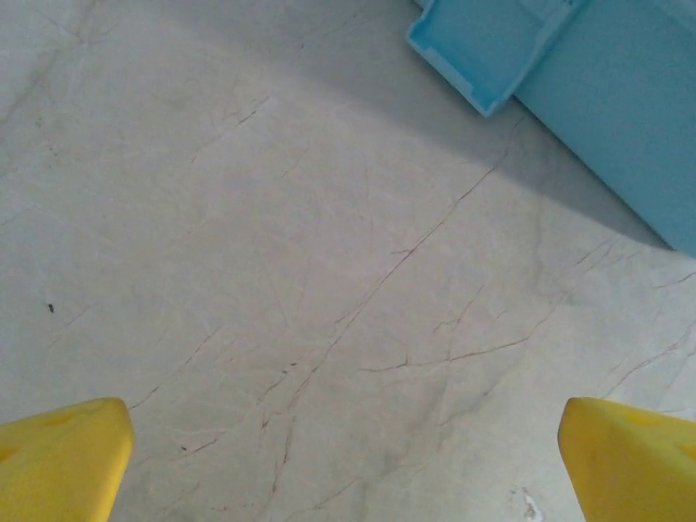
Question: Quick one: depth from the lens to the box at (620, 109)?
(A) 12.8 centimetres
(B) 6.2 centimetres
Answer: A

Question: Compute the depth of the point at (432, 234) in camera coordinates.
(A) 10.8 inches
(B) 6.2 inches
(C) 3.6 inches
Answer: B

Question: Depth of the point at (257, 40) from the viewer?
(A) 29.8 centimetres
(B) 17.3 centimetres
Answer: B

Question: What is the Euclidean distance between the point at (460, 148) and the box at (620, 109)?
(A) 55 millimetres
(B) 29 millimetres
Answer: A

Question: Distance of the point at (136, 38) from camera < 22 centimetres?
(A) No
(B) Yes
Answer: B

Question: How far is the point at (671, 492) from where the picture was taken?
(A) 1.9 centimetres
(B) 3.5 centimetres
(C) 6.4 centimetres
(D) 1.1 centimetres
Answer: C

